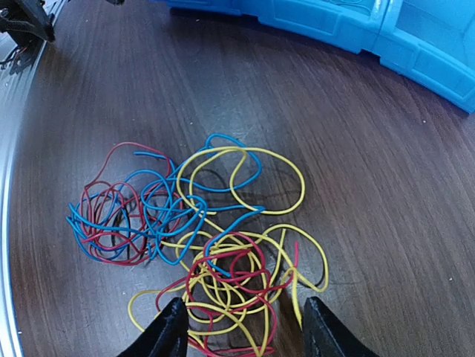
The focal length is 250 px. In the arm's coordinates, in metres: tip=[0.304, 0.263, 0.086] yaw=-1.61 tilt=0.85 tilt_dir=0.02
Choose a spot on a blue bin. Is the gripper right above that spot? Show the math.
Blue bin: at (424, 47)
Spot straight below the gripper: (252, 302)
Offset right in the image ~ 0.171 m
Offset up in the image ~ 0.188 m
Image right, in the arm's axes = (cos(yaw), sin(yaw)) = (cos(-1.61), sin(-1.61)) = (-0.039, -0.999)
Image up, in the arm's axes = (-sin(yaw), cos(yaw)) = (0.999, -0.039)
Move = offset right * image right + offset up * image up = 0.171 * (-0.039, -0.999) + 0.188 * (0.999, -0.039) = (0.181, -0.178) m
Goal = tip + move = (0.304, 0.263) + (0.181, -0.178) = (0.485, 0.085) m
Length of the move = sqrt(0.181**2 + (-0.178)**2) = 0.254 m
Lined up (within 0.02 m)? 0.254 >= 0.02, so no
